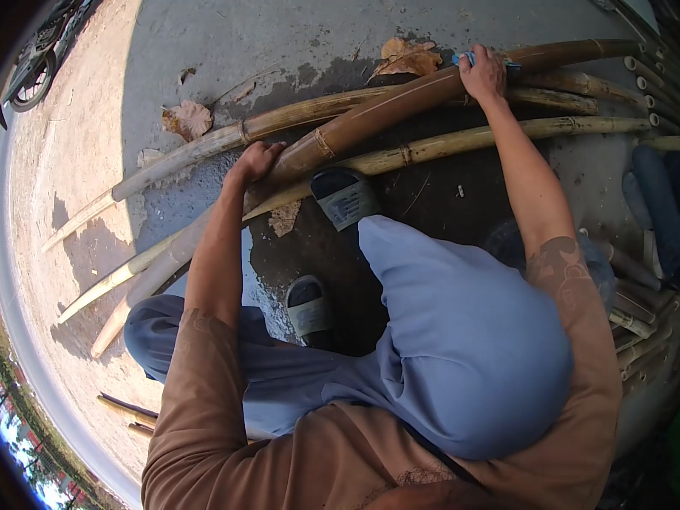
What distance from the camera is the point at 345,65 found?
1.843ft

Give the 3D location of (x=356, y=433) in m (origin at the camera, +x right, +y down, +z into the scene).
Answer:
(0.012, 0.186, 0.226)

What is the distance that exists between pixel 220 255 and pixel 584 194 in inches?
42.11

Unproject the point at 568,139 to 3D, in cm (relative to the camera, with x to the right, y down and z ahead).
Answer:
(73.2, -39.0, 54.1)

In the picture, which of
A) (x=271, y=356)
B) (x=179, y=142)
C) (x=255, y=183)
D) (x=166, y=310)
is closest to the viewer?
(x=166, y=310)

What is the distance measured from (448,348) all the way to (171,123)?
855mm

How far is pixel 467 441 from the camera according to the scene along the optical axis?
0.352 feet

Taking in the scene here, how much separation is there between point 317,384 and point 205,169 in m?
0.616

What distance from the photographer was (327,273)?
66.4 cm

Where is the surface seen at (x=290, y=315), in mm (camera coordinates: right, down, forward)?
(-131, 157, 663)

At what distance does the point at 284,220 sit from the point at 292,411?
44.4 cm

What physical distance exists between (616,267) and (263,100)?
4.233 feet

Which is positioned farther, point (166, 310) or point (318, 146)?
point (318, 146)

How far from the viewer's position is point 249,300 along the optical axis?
2.247 ft

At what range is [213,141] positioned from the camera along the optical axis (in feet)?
1.830

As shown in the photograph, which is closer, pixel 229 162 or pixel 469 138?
pixel 469 138

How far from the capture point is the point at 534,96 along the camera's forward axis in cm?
47.0

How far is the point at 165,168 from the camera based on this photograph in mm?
587

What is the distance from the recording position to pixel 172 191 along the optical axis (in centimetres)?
65.3

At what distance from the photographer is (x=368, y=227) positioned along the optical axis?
33.6 cm

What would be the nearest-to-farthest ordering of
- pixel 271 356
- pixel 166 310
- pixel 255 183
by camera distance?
1. pixel 166 310
2. pixel 271 356
3. pixel 255 183

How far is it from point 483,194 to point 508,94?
0.291 m
